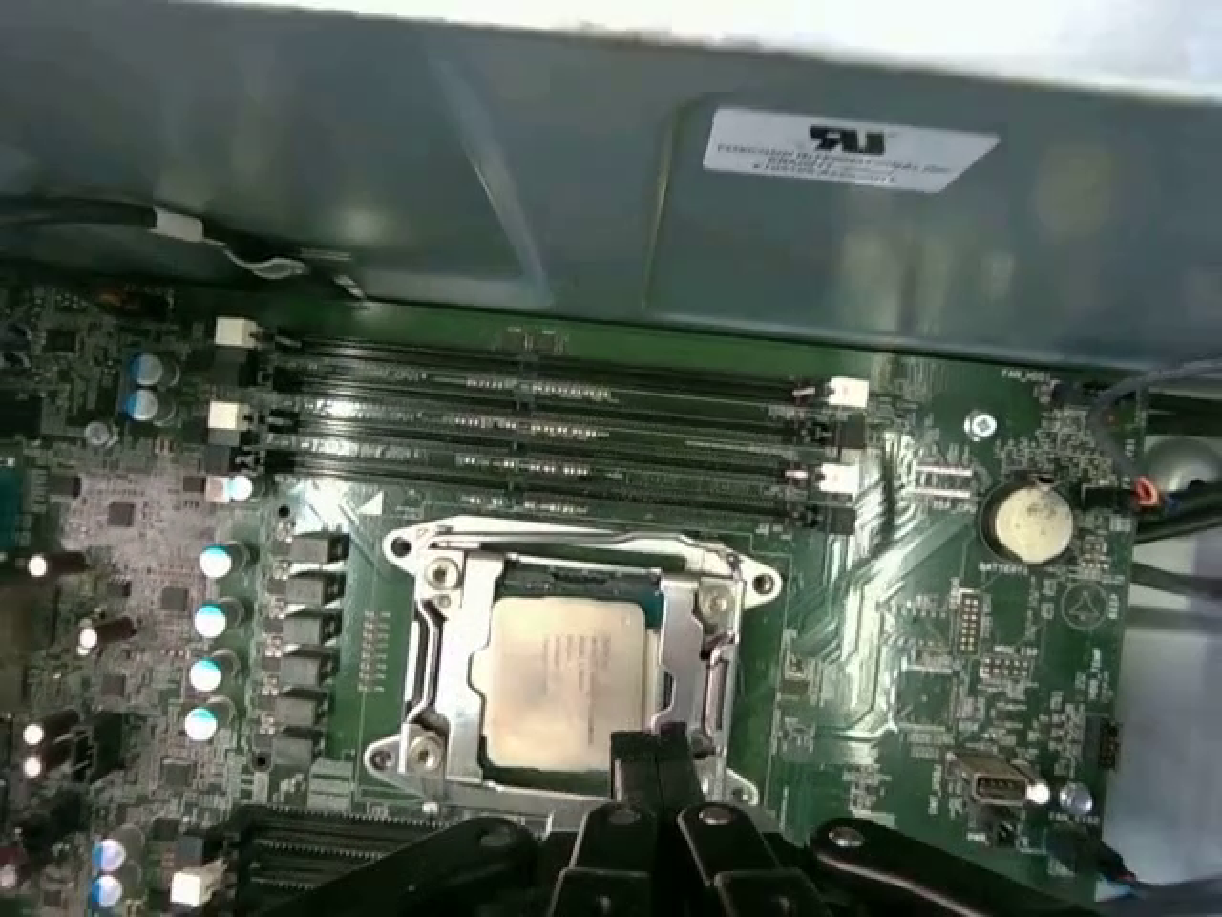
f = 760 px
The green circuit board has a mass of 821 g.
To grasp the thing at (1016, 518), what opening width is needed, in cm? Answer in a sentence.
=> The span of the thing at (1016, 518) from edge to edge is 2.3 centimeters.
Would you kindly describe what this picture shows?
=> A black gripper reaches over a green circuit board with a processor in a metal frame, memory slots and a round battery, beside a grey metal panel.
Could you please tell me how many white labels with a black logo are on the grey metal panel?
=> One label
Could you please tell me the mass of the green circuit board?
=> 821 g
